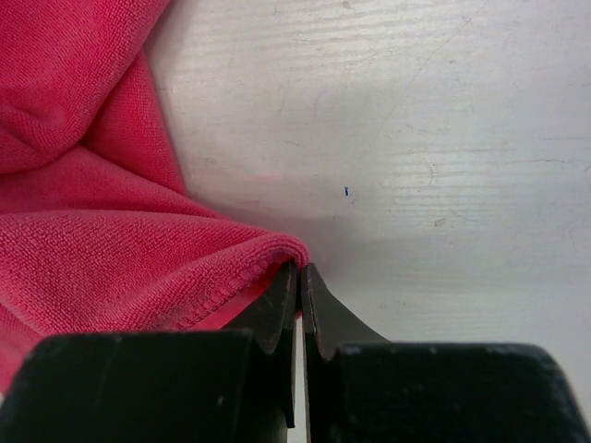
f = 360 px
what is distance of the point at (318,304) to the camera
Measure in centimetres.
9.7 centimetres.
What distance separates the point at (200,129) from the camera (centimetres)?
15.6 centimetres.
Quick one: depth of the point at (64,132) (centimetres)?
14.9 centimetres.
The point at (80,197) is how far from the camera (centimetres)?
15.6 centimetres.
